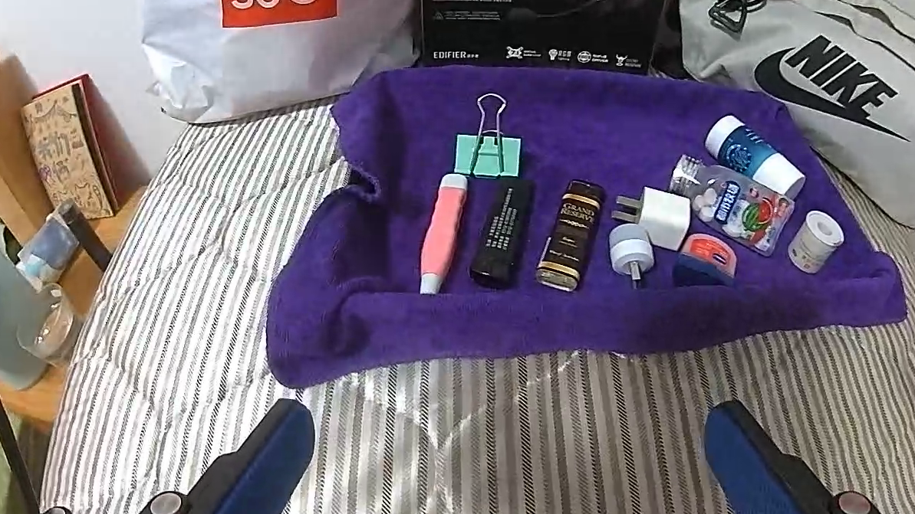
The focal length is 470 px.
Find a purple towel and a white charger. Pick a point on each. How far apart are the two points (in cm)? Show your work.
Purple towel: pixel (594, 320), depth ≈ 21.5 cm
White charger: pixel (659, 217), depth ≈ 25.7 cm
Gap in the image plane ≈ 7.0 cm
Depth gap = 25.7 - 21.5 = 4.2 cm
Distance = √(gap in the image plane² + depth gap²) = √(7.0² + 4.2²) = 8.2 cm
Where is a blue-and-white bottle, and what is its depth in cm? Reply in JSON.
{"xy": [753, 155], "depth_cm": 29.4}
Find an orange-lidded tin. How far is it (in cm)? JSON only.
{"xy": [709, 260], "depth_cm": 24.5}
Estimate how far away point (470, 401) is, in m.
0.22
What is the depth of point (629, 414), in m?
0.21
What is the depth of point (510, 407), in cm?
21.6
